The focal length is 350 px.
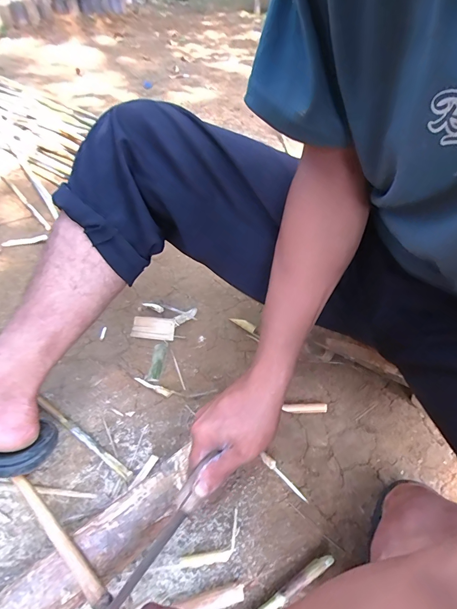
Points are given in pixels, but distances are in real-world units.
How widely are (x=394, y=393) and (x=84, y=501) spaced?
1.619ft

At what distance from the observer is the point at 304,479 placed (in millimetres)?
490

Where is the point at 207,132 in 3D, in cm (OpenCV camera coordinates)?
(-2.8, -22.3, 45.4)

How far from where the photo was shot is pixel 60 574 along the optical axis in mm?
365

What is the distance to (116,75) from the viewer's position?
2.06 meters

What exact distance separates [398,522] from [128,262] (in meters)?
0.44

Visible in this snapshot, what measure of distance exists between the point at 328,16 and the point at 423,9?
0.08 metres

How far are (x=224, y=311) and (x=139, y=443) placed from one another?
0.976 ft

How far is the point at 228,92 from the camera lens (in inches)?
71.08

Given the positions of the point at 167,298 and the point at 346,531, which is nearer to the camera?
the point at 346,531

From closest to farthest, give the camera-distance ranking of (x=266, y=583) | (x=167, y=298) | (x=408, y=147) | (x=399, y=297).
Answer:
(x=408, y=147)
(x=399, y=297)
(x=266, y=583)
(x=167, y=298)

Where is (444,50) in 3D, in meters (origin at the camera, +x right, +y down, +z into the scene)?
(0.104, -0.122, 0.170)

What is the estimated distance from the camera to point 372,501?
0.46 m

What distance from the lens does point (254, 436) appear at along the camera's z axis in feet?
1.05

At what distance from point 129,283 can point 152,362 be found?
0.18 m

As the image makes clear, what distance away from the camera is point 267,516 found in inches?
18.01

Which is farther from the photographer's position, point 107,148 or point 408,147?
point 107,148

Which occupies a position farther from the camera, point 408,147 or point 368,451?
point 368,451

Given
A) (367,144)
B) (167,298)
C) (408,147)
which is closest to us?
(408,147)

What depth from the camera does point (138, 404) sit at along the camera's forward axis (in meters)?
0.57

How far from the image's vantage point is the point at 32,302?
45.3cm

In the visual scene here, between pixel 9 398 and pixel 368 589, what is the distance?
42.9 centimetres

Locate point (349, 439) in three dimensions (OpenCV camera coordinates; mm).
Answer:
(179, 202, 520)
